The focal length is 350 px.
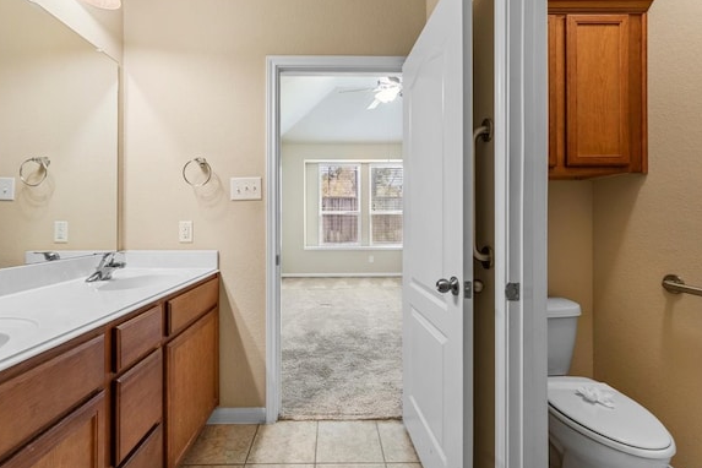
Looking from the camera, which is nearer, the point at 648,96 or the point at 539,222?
the point at 539,222

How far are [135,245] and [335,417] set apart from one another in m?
1.52

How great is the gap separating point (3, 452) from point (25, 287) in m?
0.94

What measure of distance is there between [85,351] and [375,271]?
6226 mm

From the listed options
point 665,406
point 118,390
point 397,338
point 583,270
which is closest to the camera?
point 118,390

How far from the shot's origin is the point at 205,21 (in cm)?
195

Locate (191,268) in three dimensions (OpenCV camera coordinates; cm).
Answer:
(-90, 20, 191)

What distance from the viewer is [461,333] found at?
3.74ft

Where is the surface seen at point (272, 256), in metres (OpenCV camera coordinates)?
(-0.45, 0.13, 1.96)

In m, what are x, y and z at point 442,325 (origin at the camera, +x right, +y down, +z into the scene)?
(0.34, 0.34, 1.31)

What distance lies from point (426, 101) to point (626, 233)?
3.93 feet

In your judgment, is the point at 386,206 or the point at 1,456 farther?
the point at 386,206

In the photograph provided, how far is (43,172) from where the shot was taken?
4.74ft

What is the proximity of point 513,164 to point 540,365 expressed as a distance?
582 mm

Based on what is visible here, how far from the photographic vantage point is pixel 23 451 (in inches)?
27.1

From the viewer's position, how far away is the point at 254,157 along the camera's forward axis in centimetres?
196

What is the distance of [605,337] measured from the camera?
187 cm

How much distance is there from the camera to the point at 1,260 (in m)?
1.24

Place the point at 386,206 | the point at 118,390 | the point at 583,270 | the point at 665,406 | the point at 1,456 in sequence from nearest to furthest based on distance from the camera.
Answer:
the point at 1,456 → the point at 118,390 → the point at 665,406 → the point at 583,270 → the point at 386,206

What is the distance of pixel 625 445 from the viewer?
45.3 inches

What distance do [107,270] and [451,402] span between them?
1.61m

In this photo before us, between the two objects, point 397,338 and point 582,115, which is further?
point 397,338

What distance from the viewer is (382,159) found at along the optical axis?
6814mm
